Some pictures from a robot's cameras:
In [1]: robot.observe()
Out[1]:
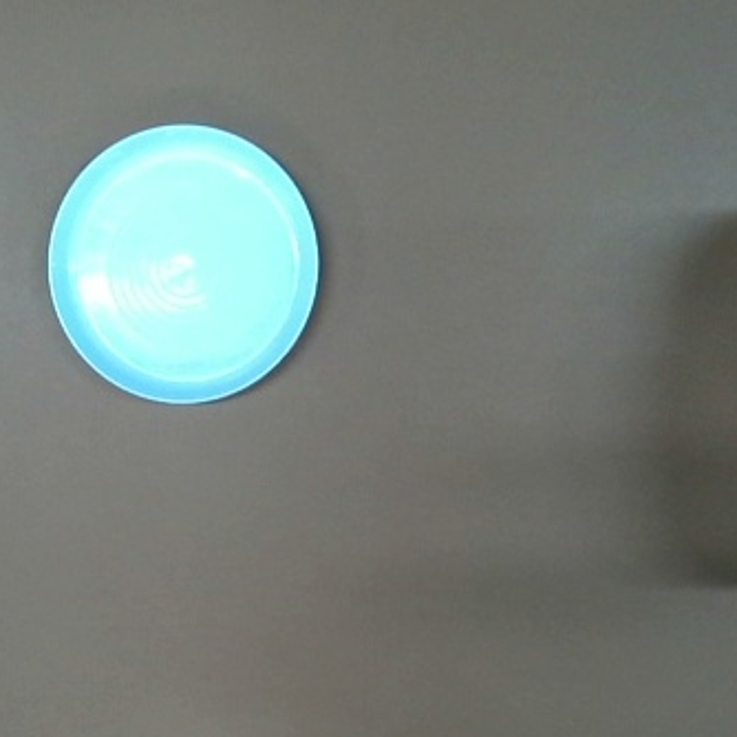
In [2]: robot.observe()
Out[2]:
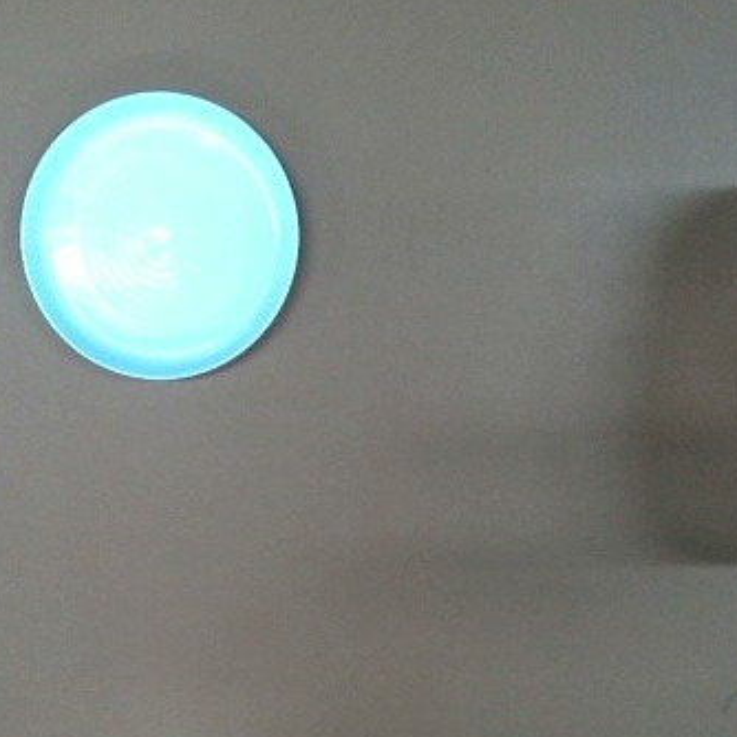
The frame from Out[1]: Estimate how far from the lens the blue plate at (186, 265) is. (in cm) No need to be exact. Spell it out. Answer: Fifty-nine centimetres.
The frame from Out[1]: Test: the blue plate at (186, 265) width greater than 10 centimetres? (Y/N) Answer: Y.
